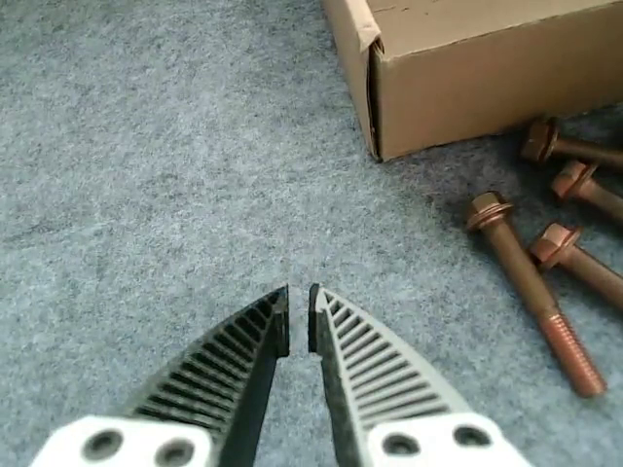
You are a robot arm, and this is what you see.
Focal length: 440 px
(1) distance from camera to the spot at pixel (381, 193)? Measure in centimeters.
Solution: 18.1
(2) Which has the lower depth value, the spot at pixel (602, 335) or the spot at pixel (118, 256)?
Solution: spot at pixel (602, 335)
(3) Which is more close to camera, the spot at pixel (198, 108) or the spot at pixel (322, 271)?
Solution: spot at pixel (322, 271)
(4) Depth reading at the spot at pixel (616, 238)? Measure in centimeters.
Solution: 15.8
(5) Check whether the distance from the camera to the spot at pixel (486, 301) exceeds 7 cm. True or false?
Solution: true
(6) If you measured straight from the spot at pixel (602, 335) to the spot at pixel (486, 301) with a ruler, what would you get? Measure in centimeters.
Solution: 3.7
